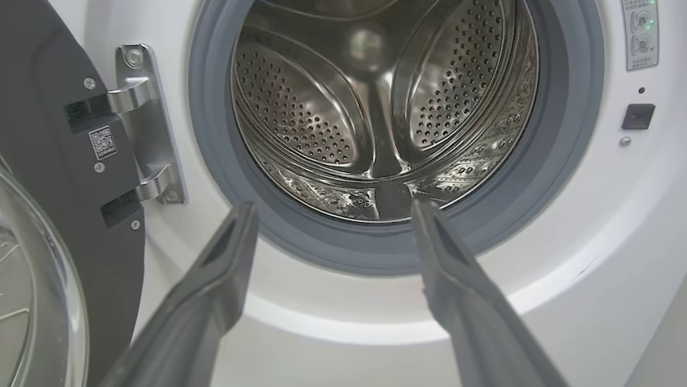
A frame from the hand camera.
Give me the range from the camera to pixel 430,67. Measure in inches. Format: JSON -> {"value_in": 27.3}
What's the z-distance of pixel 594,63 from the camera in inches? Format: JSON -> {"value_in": 12.2}
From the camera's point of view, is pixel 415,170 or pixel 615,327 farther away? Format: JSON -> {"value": "pixel 415,170"}
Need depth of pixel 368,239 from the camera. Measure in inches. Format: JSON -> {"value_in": 17.4}
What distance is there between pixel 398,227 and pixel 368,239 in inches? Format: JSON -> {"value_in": 1.8}
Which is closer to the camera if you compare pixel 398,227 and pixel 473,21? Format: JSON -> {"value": "pixel 398,227"}
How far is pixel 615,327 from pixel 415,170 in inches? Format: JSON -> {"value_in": 17.0}
